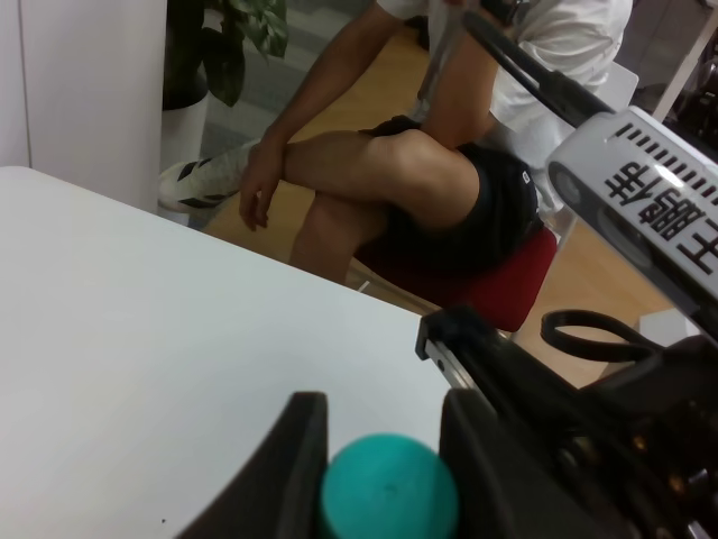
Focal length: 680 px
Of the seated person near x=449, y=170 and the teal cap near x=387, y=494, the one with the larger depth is the seated person.
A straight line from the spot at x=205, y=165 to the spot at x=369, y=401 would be 80.7 cm long.
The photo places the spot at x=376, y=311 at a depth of 66.2 cm.
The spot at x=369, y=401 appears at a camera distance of 56.1 cm.
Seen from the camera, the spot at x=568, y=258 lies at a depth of 188.0 cm.
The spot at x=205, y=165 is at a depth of 124.7 cm.
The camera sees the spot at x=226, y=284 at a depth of 62.4 cm.
